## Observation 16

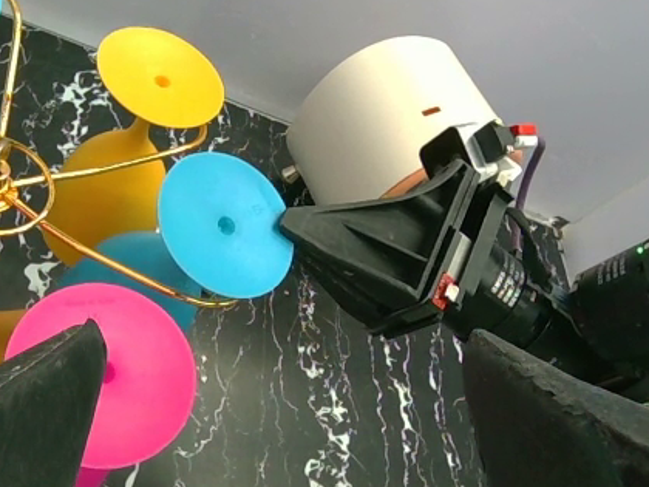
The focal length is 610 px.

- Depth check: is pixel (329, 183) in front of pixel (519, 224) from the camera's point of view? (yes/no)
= no
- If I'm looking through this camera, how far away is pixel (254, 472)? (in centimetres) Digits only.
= 60.2
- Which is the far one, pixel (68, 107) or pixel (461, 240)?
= pixel (68, 107)
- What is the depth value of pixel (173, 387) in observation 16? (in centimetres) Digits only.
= 24.2
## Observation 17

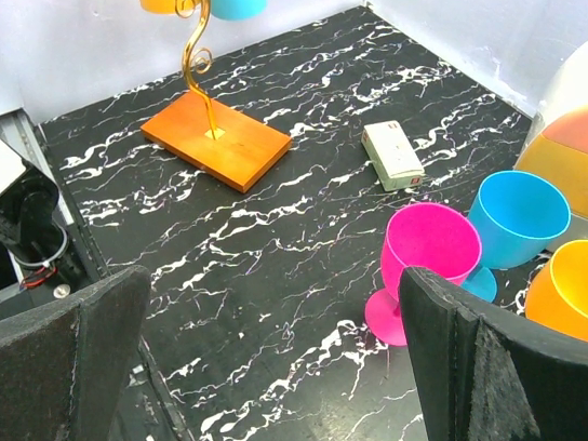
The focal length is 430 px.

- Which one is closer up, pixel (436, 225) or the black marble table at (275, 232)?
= pixel (436, 225)
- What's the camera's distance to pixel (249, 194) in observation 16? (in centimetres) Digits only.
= 30.3
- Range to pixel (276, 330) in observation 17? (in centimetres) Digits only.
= 49.7
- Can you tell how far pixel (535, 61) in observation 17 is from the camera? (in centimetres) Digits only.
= 70.5
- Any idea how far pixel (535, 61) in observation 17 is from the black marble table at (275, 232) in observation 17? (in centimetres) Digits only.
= 53.0
